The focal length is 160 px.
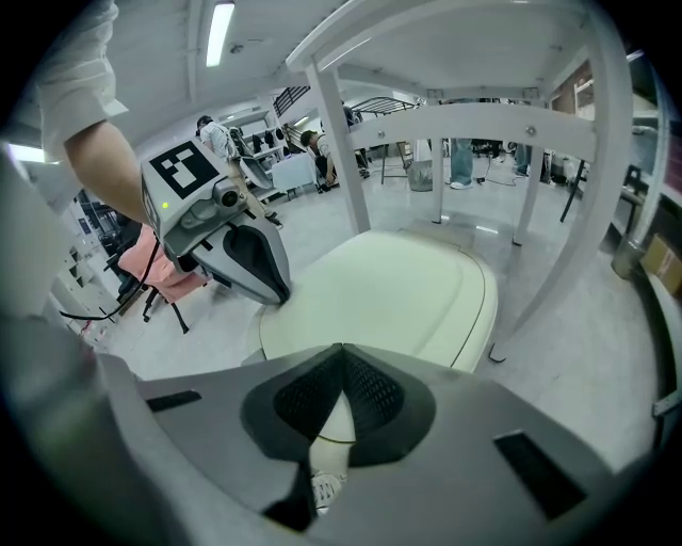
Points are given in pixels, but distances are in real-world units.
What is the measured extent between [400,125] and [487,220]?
112.5 centimetres

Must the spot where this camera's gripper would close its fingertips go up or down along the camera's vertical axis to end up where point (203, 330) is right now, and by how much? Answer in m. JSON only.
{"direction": "down", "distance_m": 0.347}

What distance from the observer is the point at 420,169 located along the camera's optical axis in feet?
4.61

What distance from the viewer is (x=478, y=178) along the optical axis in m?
1.47

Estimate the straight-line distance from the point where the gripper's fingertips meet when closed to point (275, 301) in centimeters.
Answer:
9.3

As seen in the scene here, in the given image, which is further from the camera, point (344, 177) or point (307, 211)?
point (307, 211)

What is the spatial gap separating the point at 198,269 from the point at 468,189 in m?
2.06

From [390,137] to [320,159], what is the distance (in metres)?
2.61

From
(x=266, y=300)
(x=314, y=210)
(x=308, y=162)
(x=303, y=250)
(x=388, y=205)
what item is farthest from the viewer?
(x=308, y=162)

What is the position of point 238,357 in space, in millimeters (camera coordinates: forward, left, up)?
(606, 488, -423)

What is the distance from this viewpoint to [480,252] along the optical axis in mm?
716

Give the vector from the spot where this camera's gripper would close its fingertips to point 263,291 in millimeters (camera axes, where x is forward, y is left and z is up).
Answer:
(53, 78, 26)

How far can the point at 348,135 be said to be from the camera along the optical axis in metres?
0.32

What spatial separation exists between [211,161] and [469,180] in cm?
213.9

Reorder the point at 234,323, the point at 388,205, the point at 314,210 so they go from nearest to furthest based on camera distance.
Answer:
the point at 234,323 → the point at 388,205 → the point at 314,210

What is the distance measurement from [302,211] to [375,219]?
1.10 metres

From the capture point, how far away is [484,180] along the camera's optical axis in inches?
57.50

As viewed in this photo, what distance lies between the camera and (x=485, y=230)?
32.41 inches

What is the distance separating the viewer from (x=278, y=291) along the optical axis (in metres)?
0.17

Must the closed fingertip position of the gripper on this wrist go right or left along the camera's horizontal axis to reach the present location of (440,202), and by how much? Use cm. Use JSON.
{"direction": "right", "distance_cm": 64.4}

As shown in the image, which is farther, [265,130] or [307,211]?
[265,130]

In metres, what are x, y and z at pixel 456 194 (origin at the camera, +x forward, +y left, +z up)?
(1.302, -1.085, 0.690)

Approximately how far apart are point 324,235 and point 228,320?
0.91 m

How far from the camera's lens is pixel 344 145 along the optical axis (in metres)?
0.34

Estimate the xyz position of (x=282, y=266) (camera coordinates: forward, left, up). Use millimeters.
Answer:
(184, 73, 0)

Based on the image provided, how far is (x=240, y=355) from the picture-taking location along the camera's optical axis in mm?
613
